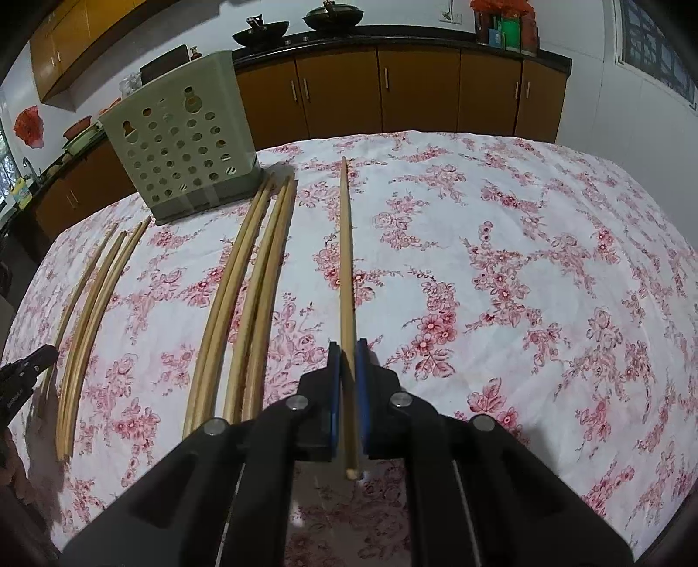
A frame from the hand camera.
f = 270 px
The depth of the dull green perforated plastic holder at [183, 144] is 18.0 cm.
The distance from pixel [316, 100] to the dull green perforated plastic holder at [183, 144] is 118.3 cm.
Of pixel [242, 411] and pixel [254, 86], the one farther from the camera is pixel [254, 86].
